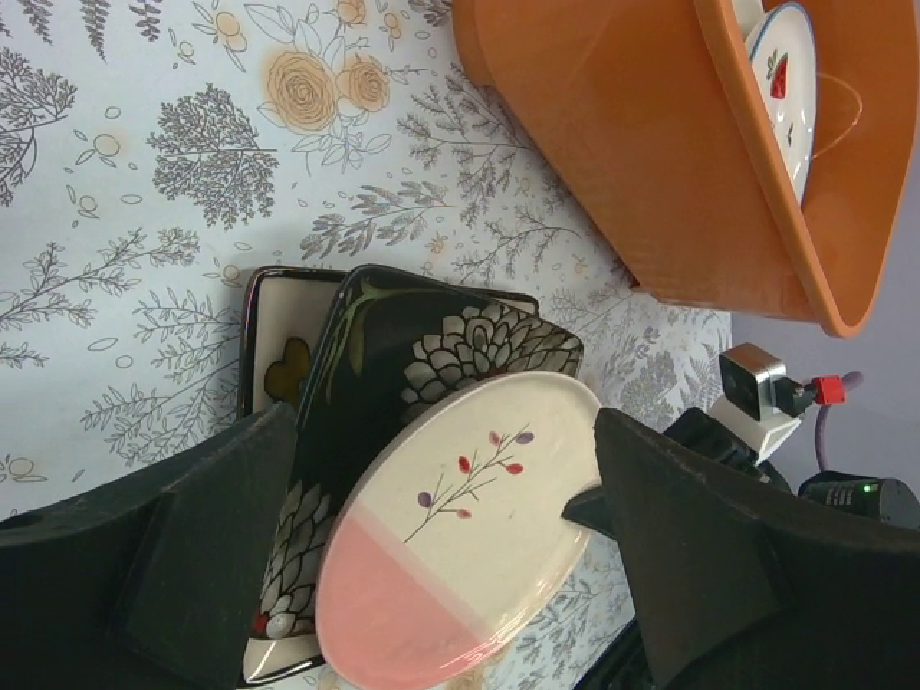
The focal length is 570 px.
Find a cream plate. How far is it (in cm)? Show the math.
Position in the image: (452, 546)
Edges: (330, 662), (594, 397)
Apparent size = sqrt((594 - 330)**2 + (662 - 397)**2) = 374 px
Actual size ~ 20.2 cm
Depth = focal length * actual size / apparent size = 570 * 20.2 / 374 = 30.8 cm
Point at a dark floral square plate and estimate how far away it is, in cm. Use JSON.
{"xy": [407, 338], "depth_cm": 28.4}
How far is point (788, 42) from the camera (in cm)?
42.5
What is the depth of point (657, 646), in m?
0.11
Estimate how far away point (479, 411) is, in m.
0.29
